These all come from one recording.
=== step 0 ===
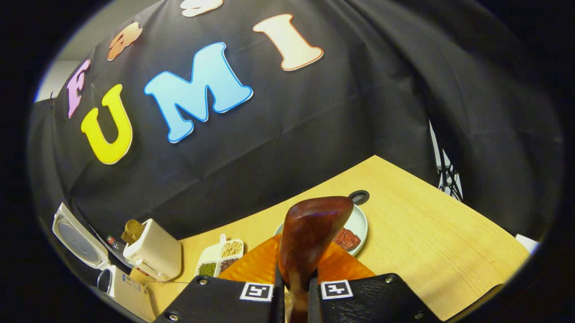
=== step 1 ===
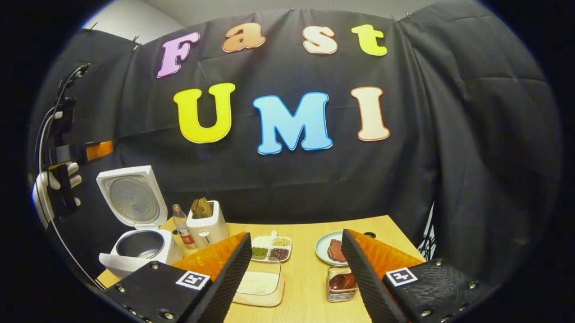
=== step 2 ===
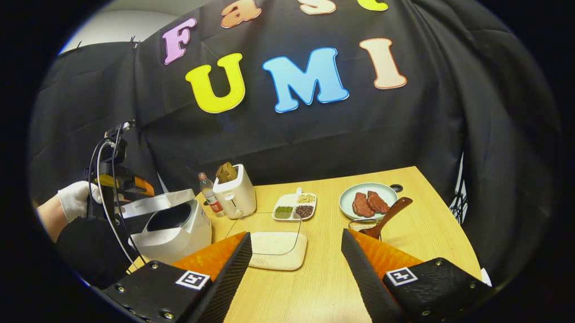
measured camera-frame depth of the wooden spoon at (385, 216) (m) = 0.33
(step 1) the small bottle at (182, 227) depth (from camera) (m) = 0.55
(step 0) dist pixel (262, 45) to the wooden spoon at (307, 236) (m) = 0.65
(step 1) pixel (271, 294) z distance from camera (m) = 0.35
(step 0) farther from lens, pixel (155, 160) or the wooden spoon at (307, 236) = pixel (155, 160)
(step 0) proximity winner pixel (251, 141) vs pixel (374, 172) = pixel (374, 172)
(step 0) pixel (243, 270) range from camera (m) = 0.08
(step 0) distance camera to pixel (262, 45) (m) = 0.50
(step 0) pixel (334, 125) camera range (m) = 0.58
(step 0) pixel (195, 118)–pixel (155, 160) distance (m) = 0.24
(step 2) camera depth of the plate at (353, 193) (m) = 0.62
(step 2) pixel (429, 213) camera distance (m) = 0.41
